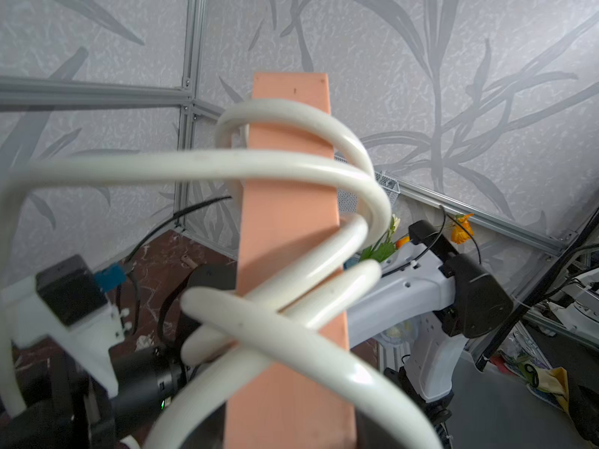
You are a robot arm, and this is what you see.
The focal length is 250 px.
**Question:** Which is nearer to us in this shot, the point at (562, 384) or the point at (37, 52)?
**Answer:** That would be the point at (37, 52).

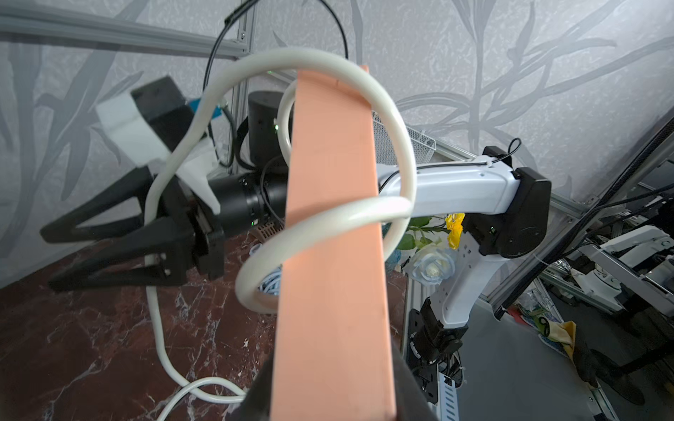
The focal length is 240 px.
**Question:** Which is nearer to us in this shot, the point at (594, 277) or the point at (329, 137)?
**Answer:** That would be the point at (329, 137).

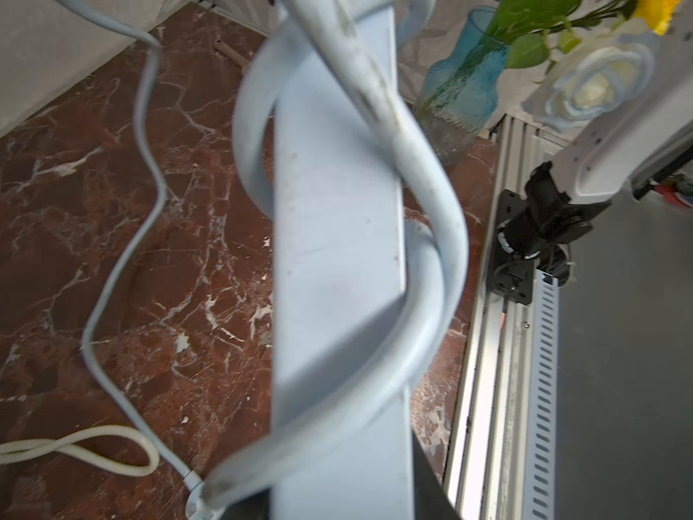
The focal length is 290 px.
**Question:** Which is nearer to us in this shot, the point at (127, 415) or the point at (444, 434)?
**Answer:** That would be the point at (127, 415).

